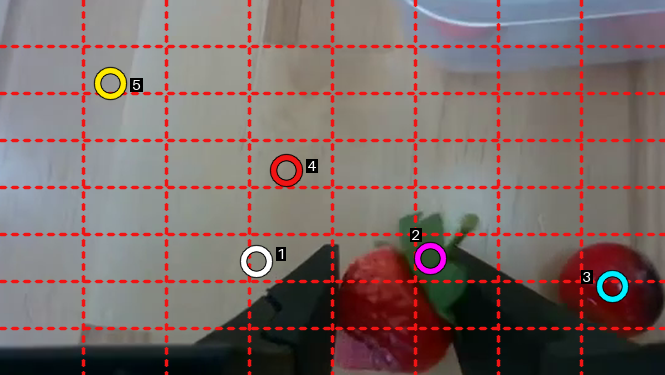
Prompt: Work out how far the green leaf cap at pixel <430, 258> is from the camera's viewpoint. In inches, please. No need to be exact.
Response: 4

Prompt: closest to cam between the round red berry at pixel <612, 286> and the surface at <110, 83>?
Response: round red berry at pixel <612, 286>

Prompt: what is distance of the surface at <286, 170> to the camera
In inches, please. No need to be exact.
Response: 5

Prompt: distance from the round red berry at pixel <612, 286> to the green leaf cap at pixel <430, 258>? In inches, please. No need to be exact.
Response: 2

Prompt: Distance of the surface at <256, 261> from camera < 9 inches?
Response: yes

